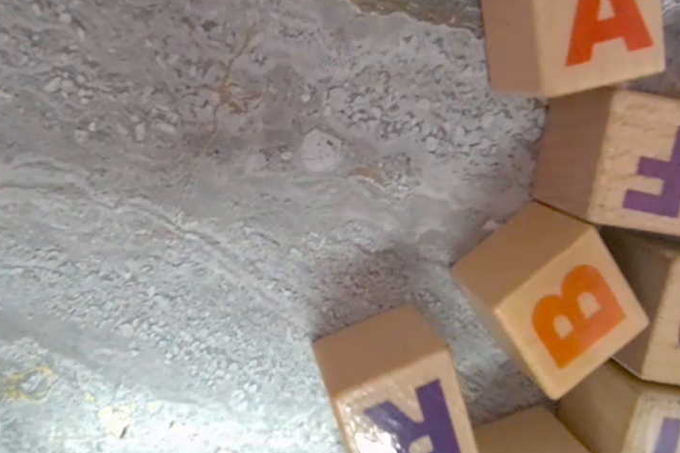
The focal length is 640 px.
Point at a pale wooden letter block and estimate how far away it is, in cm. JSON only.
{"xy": [549, 293], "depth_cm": 14.7}
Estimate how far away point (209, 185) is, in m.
0.16
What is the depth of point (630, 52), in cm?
14.0
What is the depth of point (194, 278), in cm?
16.5
